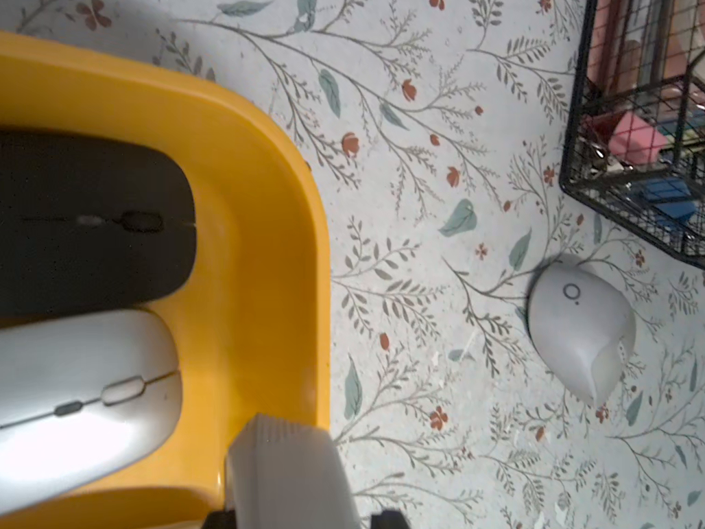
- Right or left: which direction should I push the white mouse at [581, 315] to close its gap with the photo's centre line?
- Left
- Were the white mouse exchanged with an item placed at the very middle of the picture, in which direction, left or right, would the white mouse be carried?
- Left
